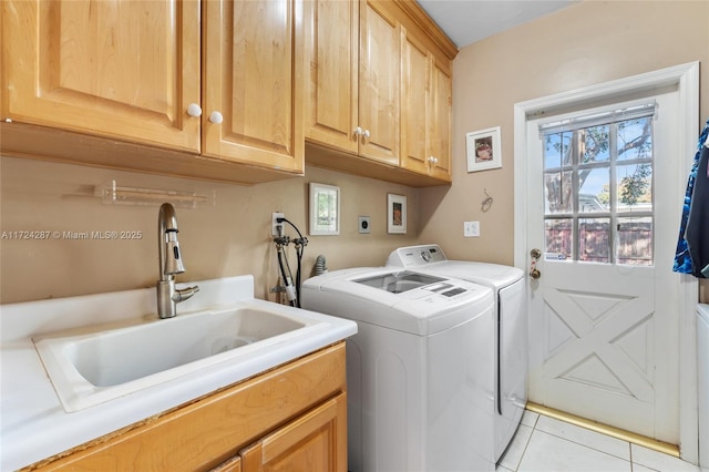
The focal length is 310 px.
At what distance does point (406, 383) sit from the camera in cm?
110

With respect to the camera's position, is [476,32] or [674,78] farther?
[476,32]

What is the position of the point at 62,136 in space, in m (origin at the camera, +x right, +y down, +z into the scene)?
(-0.66, -0.22, 0.70)

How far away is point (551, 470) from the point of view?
155cm

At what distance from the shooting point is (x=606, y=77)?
5.90 feet

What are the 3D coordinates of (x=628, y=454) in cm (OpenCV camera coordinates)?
(146, 116, 165)

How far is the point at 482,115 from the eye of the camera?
2.22m

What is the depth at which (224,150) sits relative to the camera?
91 cm

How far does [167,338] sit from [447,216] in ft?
6.44

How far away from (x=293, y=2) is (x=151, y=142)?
0.71 metres

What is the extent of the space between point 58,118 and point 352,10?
1273mm

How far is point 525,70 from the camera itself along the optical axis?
6.77ft

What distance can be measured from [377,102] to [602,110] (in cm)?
140

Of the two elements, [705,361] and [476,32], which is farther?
[476,32]

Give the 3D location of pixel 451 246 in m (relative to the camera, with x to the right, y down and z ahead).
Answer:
(0.74, 0.08, 2.37)

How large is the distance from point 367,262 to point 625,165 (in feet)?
5.31

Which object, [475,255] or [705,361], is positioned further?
[475,255]

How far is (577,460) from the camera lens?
63.6 inches

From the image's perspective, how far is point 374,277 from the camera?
1568mm

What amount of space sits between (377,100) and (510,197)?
1160 mm

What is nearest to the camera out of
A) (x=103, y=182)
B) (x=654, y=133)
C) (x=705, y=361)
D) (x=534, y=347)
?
(x=103, y=182)

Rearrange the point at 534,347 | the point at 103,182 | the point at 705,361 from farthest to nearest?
1. the point at 534,347
2. the point at 705,361
3. the point at 103,182

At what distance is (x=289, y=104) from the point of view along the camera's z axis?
1.08 meters
